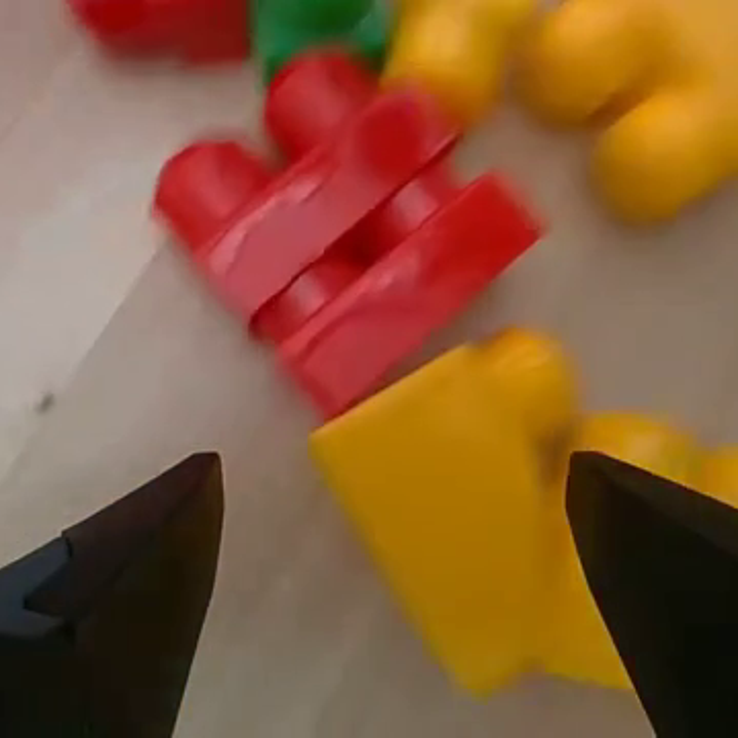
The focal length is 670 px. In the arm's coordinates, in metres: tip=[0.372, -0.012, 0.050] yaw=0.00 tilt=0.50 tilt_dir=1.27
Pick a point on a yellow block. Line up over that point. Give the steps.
Yellow block: at (458, 511)
Where the gripper would land: (366, 487)
Gap right in the image: about 0.018 m
Gap up in the image: about -0.005 m
Image right, in the arm's axes = (cos(yaw), sin(yaw)) = (cos(0.00), sin(0.00)) = (1.000, 0.000)
Image up, in the arm's axes = (-sin(yaw), cos(yaw)) = (0.000, 1.000)
Move = gap right * image right + gap up * image up = 0.018 * (1.000, 0.000) + (-0.005) * (0.000, 1.000) = (0.018, -0.005) m
New position = tip + move = (0.372, -0.012) + (0.018, -0.005) = (0.390, -0.017) m
Length of the move = sqrt(0.018^2 + (-0.005)^2) = 0.019 m
Lined up before moving (within 0.02 m)? 0.019 < 0.02, so yes
